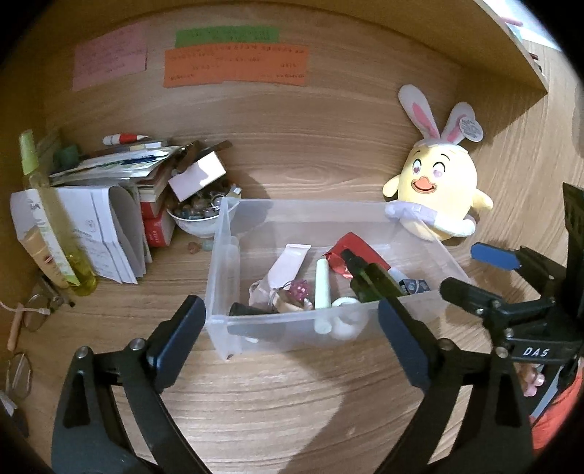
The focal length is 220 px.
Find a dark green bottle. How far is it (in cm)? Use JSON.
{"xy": [372, 283], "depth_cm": 21.8}
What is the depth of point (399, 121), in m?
0.34
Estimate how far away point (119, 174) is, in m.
0.18
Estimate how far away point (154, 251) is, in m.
0.28
